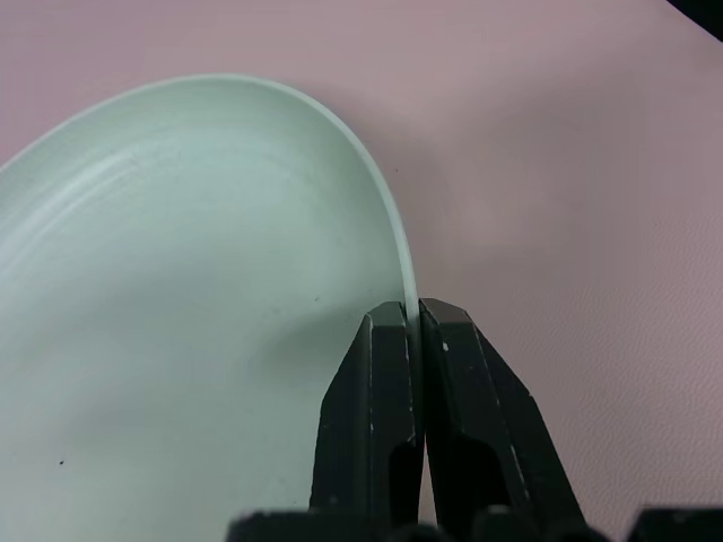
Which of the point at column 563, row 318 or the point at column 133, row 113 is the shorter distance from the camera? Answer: point at column 563, row 318
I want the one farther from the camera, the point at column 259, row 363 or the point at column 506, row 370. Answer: point at column 259, row 363
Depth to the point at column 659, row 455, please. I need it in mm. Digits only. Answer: 103
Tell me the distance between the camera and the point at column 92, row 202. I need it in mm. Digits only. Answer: 169
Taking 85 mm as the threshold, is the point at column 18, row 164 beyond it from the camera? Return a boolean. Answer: True
